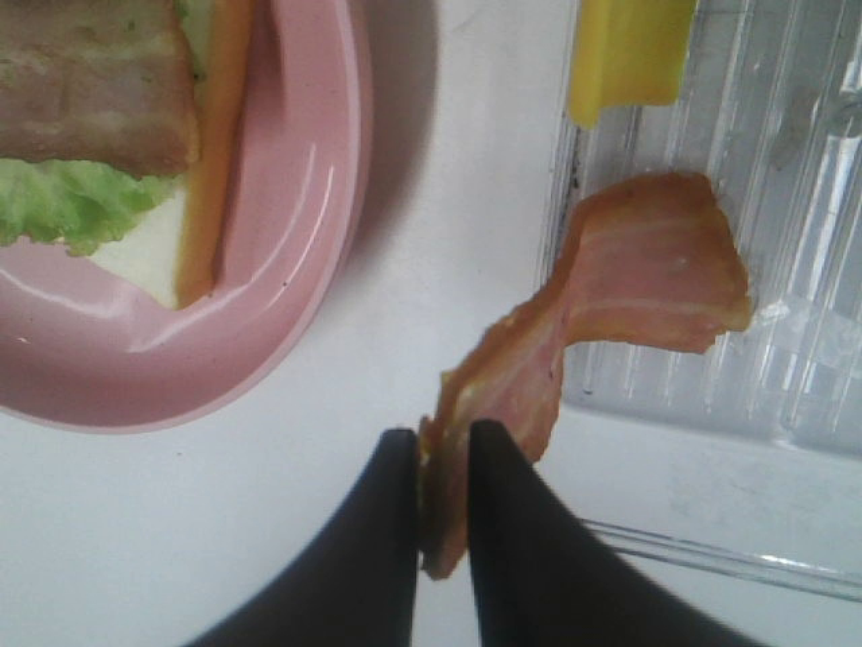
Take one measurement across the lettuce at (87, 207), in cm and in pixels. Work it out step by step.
Real size ≈ 2.8 cm
Edge pixels: (86, 254), (88, 162)
Apparent size = sqrt((88 - 86)^2 + (254 - 162)^2) = 92 px
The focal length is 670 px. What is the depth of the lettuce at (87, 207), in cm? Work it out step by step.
Depth = focal length * real size / apparent size = 670 * 2.8 / 92 = 20.4 cm
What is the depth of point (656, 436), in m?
0.21
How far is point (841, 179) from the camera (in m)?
0.17
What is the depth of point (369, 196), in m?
0.20
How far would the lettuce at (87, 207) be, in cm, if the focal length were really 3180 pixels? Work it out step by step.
Depth = focal length * real size / apparent size = 3180 * 2.8 / 92 = 96.8 cm
